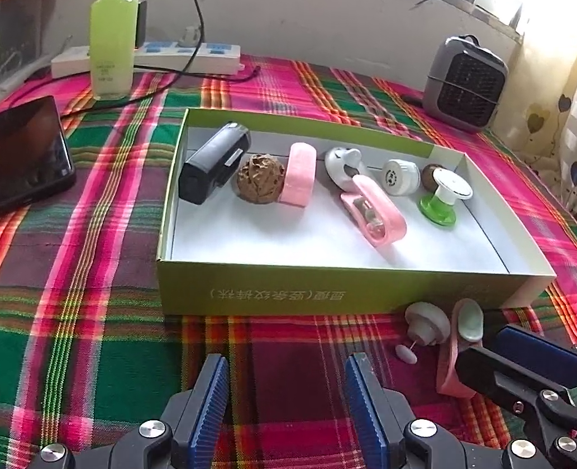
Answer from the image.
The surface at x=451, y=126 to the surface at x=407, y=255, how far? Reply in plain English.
The segment joining the surface at x=451, y=126 and the surface at x=407, y=255 has a length of 35 cm.

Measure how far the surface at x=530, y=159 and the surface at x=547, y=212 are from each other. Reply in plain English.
Measured in 3D, the distance from the surface at x=530, y=159 to the surface at x=547, y=212 is 43 cm.

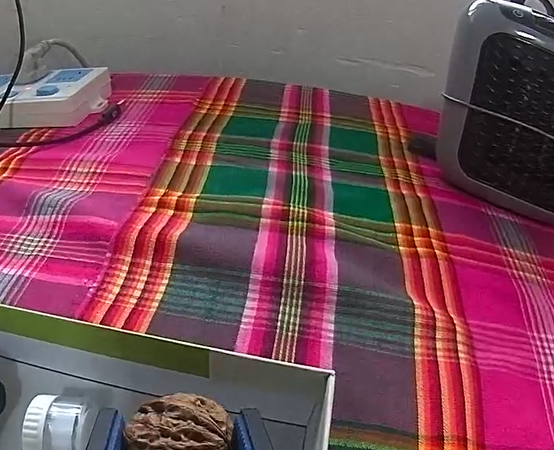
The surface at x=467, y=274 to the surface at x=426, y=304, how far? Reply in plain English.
The segment joining the surface at x=467, y=274 and the surface at x=426, y=304 has a length of 4 cm.

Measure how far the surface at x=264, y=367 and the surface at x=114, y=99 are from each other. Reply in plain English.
Measured in 3D, the distance from the surface at x=264, y=367 to the surface at x=114, y=99 is 31 cm.

